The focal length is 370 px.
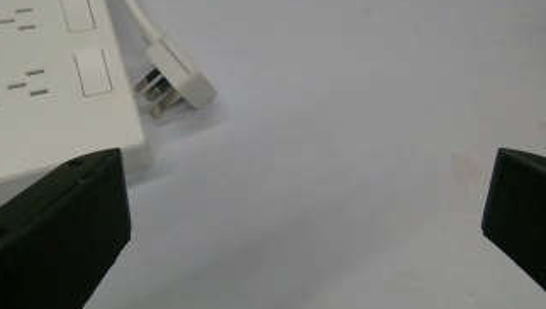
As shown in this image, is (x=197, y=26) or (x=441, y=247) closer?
(x=441, y=247)

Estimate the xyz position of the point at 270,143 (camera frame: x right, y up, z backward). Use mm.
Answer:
(-1, 6, -218)

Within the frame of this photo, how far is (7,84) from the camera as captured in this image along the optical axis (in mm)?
183

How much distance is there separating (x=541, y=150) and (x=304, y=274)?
0.197 m

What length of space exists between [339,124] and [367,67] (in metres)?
0.056

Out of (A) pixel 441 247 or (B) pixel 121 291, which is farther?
(A) pixel 441 247

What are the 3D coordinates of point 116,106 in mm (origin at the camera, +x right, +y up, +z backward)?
(-79, 24, -187)

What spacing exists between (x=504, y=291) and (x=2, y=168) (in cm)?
26.1

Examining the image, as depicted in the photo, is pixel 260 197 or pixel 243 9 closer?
pixel 260 197

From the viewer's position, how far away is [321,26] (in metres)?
0.270

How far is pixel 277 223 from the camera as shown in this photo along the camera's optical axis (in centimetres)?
19.7

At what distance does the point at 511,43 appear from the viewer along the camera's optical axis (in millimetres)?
302

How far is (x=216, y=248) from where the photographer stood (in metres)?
0.186

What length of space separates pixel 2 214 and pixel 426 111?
0.244 metres

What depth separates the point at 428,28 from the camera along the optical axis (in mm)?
291

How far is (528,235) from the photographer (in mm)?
78

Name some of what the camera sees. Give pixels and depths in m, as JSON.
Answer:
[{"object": "plug", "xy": [177, 82], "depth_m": 0.191}, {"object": "strip", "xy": [24, 73], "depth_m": 0.187}]

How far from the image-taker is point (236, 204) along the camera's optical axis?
19.8 centimetres
